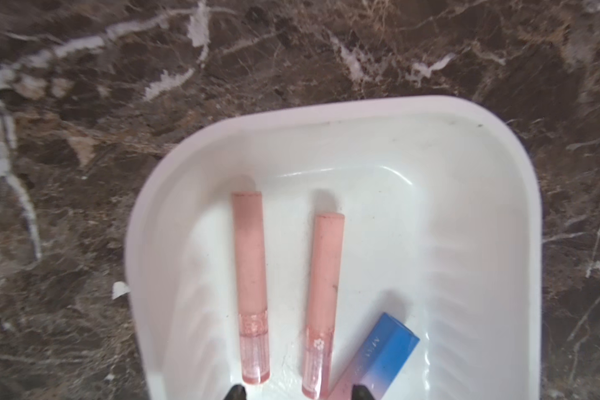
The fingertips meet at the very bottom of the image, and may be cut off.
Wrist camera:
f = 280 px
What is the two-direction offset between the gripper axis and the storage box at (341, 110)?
0.6 inches to the right / 3.2 inches up
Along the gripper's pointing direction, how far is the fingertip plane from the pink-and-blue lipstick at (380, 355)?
2.2 inches
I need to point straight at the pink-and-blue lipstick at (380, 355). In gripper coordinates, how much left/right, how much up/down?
1.9 inches to the right / 1.7 inches down
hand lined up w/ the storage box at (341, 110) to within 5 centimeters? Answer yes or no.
no
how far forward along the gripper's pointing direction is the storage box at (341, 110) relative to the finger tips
1.8 inches
